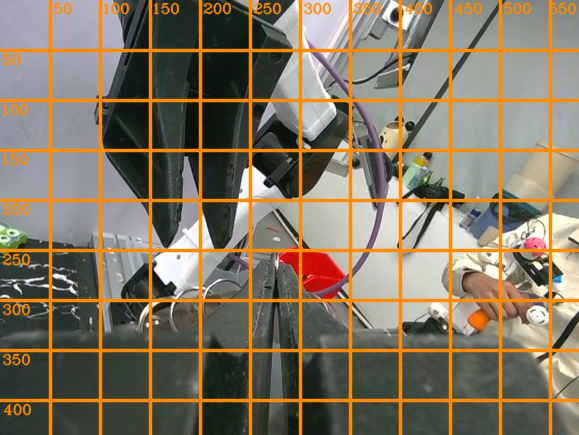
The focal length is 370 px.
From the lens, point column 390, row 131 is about 2.91 meters away.
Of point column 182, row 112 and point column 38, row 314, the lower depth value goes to point column 182, row 112.
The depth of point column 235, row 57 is 0.21 meters.
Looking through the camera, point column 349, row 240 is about 2.77 meters away.
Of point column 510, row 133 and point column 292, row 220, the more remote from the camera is point column 292, row 220.
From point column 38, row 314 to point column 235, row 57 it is 0.50 meters.
